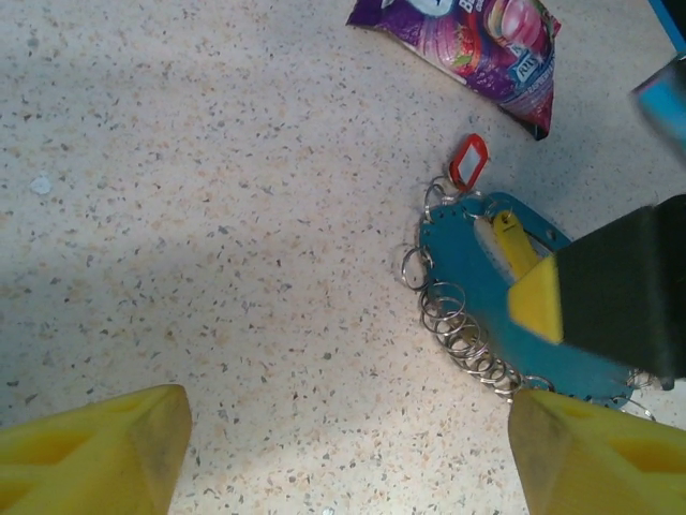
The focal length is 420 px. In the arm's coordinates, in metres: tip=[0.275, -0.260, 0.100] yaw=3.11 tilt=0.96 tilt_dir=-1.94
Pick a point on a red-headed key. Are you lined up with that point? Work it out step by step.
Red-headed key: pixel (468, 161)
Going straight down, the gripper lands at: (253, 422)
Gap right in the picture: about 0.124 m
Gap up in the picture: about 0.160 m
Picture right, in the arm's axes = (cos(yaw), sin(yaw)) = (cos(3.11), sin(3.11)) = (-1.000, 0.032)
Picture up, in the arm's axes = (-sin(yaw), cos(yaw)) = (-0.032, -1.000)
Move = gap right * picture right + gap up * picture up = 0.124 * (-1.000, 0.032) + 0.160 * (-0.032, -1.000) = (-0.129, -0.156) m
Target = tip + move = (0.275, -0.260) + (-0.129, -0.156) = (0.146, -0.416) m
Length of the move = sqrt((-0.129)^2 + (-0.156)^2) = 0.202 m
Lined up (within 0.02 m)? 0.202 >= 0.02, so no
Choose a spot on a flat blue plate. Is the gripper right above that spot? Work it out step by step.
Flat blue plate: pixel (472, 290)
Going straight down, the gripper lands at: (253, 422)
Gap right in the picture: about 0.115 m
Gap up in the picture: about 0.071 m
Picture right, in the arm's axes = (cos(yaw), sin(yaw)) = (cos(3.11), sin(3.11)) = (-1.000, 0.032)
Picture up, in the arm's axes = (-sin(yaw), cos(yaw)) = (-0.032, -1.000)
Move = gap right * picture right + gap up * picture up = 0.115 * (-1.000, 0.032) + 0.071 * (-0.032, -1.000) = (-0.117, -0.067) m
Target = tip + move = (0.275, -0.260) + (-0.117, -0.067) = (0.158, -0.327) m
Length of the move = sqrt((-0.117)^2 + (-0.067)^2) = 0.135 m
Lined up (within 0.02 m)? 0.135 >= 0.02, so no
